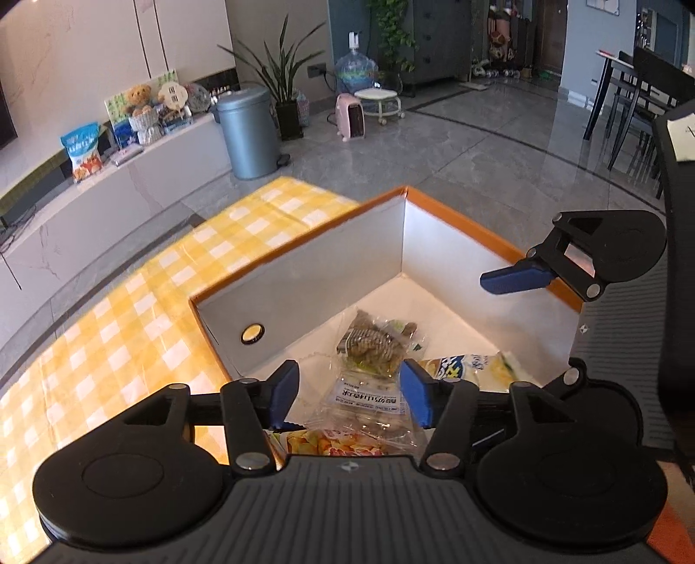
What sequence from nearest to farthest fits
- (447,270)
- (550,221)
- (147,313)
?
(447,270)
(147,313)
(550,221)

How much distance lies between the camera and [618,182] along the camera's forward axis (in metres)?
1.352

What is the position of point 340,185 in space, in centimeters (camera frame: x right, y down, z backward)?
(-4.0, -43.7, -128.7)

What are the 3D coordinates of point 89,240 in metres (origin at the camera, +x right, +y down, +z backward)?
(-1.102, -0.216, -1.033)

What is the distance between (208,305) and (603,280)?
228mm

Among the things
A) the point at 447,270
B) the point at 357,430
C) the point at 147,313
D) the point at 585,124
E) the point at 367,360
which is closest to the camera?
the point at 357,430

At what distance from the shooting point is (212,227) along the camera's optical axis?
443mm

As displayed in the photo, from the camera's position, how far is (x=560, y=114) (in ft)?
7.104

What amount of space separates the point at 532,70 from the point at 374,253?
5.280 meters

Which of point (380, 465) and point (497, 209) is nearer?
point (380, 465)

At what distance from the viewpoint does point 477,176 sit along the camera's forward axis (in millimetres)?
1315

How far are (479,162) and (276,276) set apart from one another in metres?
1.494

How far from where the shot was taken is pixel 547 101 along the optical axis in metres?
2.421

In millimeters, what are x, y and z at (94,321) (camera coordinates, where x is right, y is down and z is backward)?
(-342, 41, -333)

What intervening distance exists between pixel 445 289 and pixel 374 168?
120.2 centimetres

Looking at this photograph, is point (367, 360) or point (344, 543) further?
point (367, 360)

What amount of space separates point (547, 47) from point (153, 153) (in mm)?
5408

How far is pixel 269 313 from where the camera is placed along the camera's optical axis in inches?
10.15

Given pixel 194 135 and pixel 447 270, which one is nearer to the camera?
pixel 447 270

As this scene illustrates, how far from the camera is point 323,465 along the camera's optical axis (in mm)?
61

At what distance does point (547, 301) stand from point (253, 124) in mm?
1347

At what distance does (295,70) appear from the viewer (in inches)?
55.68

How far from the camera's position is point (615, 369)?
78 millimetres
